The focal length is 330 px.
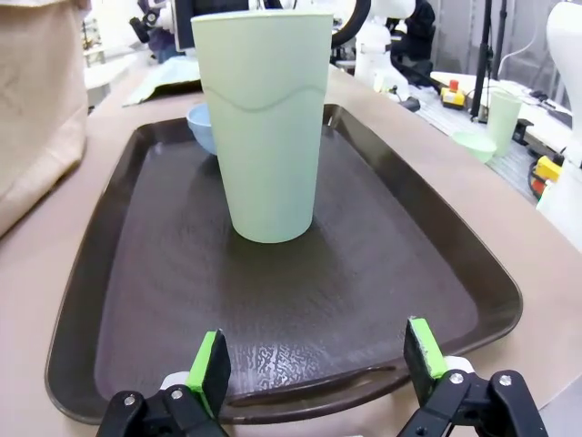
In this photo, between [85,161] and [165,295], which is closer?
[165,295]

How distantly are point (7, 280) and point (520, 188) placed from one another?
2.837ft

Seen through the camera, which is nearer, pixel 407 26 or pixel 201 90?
pixel 201 90

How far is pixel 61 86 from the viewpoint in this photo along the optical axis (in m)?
0.332

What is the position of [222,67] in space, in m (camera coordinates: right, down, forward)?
(-0.041, -0.094, 0.183)

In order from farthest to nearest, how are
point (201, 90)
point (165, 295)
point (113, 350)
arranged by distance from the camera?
point (201, 90) → point (165, 295) → point (113, 350)

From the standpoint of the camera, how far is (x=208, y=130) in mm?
319

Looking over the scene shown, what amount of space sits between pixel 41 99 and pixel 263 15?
12.58 inches

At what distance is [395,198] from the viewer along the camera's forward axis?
298mm

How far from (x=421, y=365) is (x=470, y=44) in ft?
13.543

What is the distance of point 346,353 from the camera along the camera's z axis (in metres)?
0.177

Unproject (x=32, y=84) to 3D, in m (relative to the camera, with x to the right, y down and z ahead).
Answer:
(-0.298, -0.161, 0.274)

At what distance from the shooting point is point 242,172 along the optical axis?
0.226 metres

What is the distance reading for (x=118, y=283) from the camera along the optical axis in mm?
221

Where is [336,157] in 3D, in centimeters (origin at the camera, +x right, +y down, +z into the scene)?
(5.2, -7.6, 36.9)

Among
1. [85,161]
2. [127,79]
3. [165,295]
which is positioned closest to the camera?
[165,295]

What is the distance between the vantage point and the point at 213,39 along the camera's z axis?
17.4 centimetres

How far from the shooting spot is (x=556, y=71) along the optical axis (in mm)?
1887

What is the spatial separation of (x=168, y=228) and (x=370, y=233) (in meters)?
0.169

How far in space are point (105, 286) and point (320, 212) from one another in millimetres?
185

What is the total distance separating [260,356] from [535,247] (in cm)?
25.8

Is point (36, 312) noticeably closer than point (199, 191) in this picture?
Yes

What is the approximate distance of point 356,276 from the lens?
0.225 m
